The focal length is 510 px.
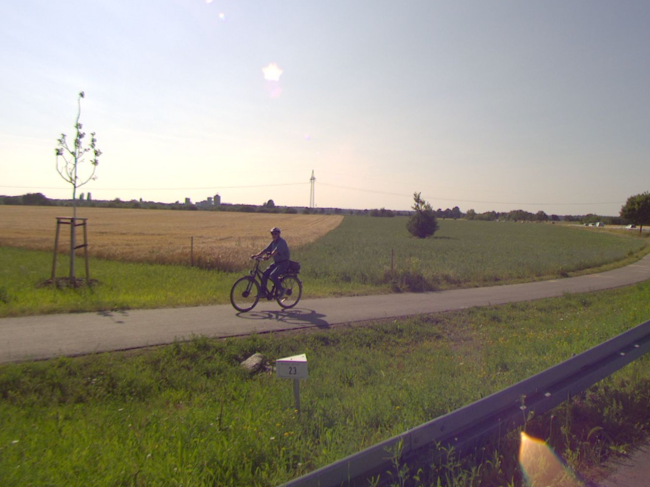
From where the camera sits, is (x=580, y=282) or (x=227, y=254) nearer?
(x=227, y=254)

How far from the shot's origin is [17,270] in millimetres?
16575

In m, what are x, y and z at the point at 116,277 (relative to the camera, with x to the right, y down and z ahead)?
(-5.73, 0.89, 14.78)

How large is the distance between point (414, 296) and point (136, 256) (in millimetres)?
12353

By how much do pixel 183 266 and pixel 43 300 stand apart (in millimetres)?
8224

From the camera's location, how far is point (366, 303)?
1269 centimetres

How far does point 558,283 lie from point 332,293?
37.4 ft

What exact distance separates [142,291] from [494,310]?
8.83 m

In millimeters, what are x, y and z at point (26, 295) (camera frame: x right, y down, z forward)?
(-6393, 1062, 11692)

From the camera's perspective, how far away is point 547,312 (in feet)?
42.3

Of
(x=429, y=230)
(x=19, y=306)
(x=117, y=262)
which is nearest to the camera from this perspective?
(x=19, y=306)

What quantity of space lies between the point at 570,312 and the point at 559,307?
2.59 feet

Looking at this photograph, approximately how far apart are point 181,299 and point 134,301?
1016 mm

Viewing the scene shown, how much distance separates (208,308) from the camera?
1100cm

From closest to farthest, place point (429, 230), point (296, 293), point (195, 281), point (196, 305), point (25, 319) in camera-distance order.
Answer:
point (25, 319) → point (196, 305) → point (296, 293) → point (195, 281) → point (429, 230)

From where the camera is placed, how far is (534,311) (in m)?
12.6

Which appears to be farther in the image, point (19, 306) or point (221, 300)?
point (221, 300)

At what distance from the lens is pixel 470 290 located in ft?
55.7

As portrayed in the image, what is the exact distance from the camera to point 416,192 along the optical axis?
75.2m

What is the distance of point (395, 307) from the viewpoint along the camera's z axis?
1204 centimetres

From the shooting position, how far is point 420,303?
513 inches

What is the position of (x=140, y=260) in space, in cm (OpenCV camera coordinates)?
(-738, 63, 2141)

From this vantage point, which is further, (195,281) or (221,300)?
(195,281)
